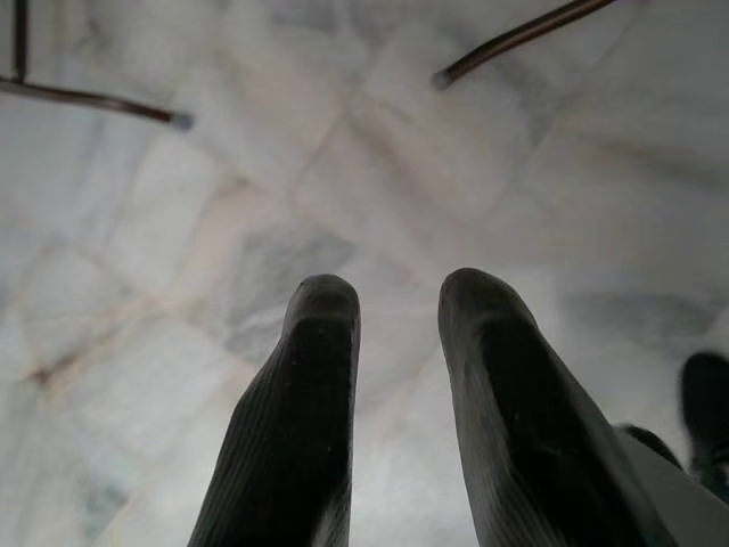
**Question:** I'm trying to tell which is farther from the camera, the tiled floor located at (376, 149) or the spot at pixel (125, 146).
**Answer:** The spot at pixel (125, 146), I'd say.

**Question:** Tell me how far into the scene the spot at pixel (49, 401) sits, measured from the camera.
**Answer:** I'd say 78.9 cm.

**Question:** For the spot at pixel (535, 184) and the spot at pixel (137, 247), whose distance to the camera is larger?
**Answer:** It's the spot at pixel (137, 247).

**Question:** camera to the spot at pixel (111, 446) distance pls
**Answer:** The camera is 76.0 cm from the spot at pixel (111, 446).

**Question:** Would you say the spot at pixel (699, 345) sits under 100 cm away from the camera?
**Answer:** Yes.

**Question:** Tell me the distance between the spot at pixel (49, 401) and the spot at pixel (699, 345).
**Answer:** ~99.2 cm

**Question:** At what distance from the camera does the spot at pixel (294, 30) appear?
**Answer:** Its depth is about 74.7 cm.

